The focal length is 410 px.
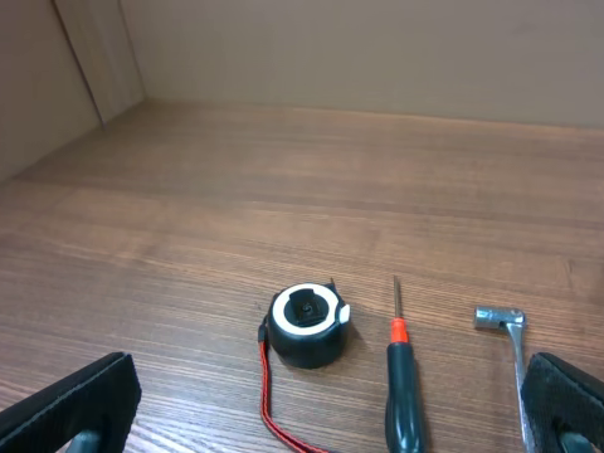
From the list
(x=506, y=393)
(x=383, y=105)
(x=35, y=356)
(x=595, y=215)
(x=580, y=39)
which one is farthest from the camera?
(x=383, y=105)

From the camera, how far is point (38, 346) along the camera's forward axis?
312mm

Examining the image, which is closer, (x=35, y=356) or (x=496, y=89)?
(x=35, y=356)

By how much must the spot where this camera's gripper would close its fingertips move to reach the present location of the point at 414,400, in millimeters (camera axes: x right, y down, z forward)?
(58, 67, 136)

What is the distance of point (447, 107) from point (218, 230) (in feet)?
1.234

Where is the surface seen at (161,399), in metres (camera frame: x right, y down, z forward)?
(-0.089, 0.111, 0.267)

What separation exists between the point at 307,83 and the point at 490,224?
367mm

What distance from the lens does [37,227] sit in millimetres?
440

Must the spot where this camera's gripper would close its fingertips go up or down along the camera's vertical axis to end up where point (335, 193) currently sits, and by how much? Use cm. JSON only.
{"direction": "up", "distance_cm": 7.0}

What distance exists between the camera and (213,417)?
0.832 feet

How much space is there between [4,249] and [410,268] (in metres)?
0.386

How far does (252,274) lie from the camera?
0.352 meters

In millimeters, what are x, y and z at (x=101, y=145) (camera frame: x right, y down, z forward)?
(-279, -113, 592)

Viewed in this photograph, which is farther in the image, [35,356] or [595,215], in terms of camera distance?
[595,215]

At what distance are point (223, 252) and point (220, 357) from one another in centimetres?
11.6

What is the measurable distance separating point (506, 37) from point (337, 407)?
487mm

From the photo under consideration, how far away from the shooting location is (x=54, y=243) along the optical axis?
1.360 feet

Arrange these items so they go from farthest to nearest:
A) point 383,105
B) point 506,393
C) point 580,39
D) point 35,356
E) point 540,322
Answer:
point 383,105 → point 580,39 → point 35,356 → point 540,322 → point 506,393

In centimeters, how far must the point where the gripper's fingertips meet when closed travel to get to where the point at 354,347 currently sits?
19.7

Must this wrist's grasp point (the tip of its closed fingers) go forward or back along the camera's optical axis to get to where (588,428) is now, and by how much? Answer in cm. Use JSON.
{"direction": "back", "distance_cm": 2.6}

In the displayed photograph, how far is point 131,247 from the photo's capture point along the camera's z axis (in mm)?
398

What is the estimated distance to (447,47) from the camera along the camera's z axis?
52.4 cm

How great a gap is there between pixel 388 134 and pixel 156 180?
0.302 m

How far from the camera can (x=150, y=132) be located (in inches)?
24.10

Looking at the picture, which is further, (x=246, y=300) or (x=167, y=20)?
(x=167, y=20)

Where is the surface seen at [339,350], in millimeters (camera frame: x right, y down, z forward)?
(25, 84, 275)

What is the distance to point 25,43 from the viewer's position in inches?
20.76
